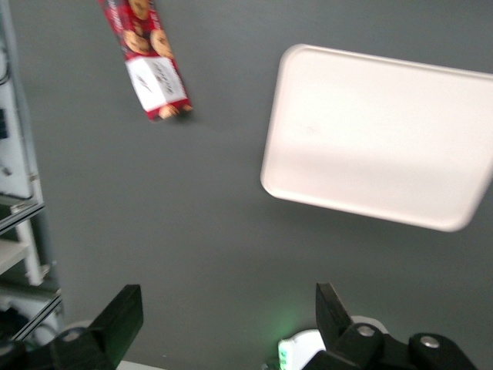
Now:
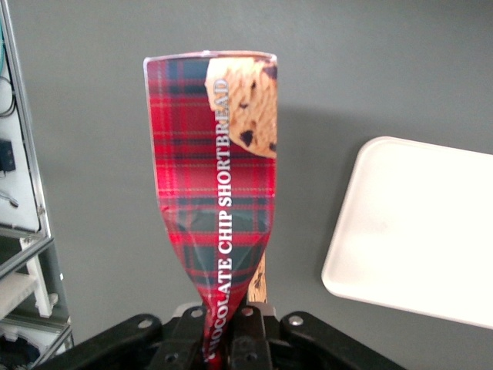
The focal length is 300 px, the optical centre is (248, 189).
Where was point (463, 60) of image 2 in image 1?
out of view
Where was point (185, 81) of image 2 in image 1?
out of view
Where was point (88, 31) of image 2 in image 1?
out of view
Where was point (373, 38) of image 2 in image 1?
out of view
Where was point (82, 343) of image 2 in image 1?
on the gripper
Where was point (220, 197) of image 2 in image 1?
out of view
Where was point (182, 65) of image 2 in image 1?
out of view
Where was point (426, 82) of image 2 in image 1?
out of view
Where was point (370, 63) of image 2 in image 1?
out of view
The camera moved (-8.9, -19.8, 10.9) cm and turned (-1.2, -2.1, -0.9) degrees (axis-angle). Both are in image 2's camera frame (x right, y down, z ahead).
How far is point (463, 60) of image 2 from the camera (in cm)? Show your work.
Same point in image 1: out of view, so can't triangulate
Depth by eye ≈ 34.3 cm
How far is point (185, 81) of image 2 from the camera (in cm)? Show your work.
Same point in image 1: out of view, so can't triangulate
Depth by eye ≈ 9.4 cm
